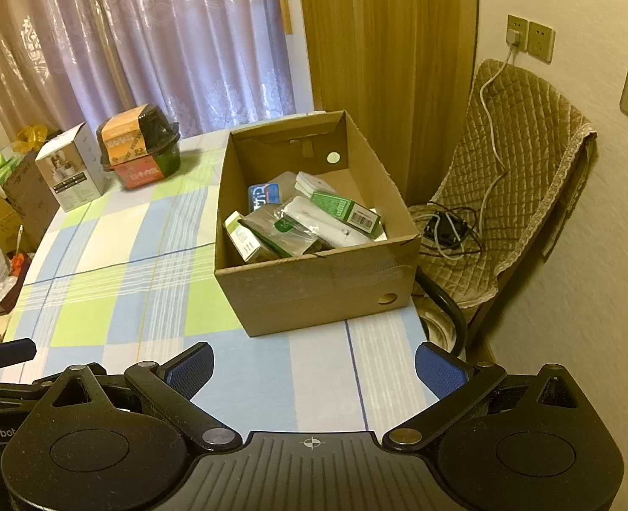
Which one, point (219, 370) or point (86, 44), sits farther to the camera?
point (86, 44)

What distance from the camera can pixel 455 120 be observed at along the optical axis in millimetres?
896

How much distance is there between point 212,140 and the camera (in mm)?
783

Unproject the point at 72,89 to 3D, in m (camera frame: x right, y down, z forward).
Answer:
(-1.298, -0.915, 1.178)

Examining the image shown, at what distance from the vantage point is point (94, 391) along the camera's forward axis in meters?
0.062

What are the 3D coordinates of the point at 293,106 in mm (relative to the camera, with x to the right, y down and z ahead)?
(-111, -807, 1601)

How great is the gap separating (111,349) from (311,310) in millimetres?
313

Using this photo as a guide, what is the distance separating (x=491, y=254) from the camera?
769 millimetres

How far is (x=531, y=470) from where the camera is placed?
3.8cm

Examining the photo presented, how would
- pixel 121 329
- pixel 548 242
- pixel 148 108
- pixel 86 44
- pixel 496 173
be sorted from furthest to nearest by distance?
1. pixel 86 44
2. pixel 496 173
3. pixel 548 242
4. pixel 148 108
5. pixel 121 329

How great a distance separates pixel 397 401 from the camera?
0.319 meters

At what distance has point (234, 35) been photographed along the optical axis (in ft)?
4.118

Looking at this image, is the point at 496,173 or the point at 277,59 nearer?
the point at 496,173

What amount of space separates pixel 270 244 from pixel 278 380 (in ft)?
0.520

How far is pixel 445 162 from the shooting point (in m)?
1.021

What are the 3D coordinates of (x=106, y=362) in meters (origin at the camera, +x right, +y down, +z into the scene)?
(-0.308, 0.156, 0.381)

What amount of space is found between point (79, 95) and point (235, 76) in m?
0.887

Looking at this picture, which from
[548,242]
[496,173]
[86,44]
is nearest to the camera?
[548,242]

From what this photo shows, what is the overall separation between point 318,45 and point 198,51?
981 mm

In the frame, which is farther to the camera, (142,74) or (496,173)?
(142,74)

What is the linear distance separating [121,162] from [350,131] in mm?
497

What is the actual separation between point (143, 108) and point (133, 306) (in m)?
0.436

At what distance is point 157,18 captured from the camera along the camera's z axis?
3.591 feet
